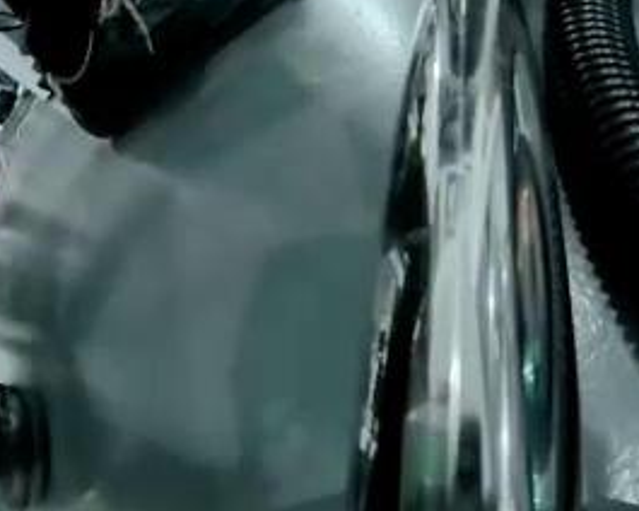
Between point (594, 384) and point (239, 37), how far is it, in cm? 39.6 cm.
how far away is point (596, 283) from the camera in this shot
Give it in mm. 101 mm.
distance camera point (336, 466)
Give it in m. 0.128 m.
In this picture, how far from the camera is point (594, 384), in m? 0.089 m.
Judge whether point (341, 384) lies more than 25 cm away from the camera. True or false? False.
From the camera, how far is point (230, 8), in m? 0.349 m.
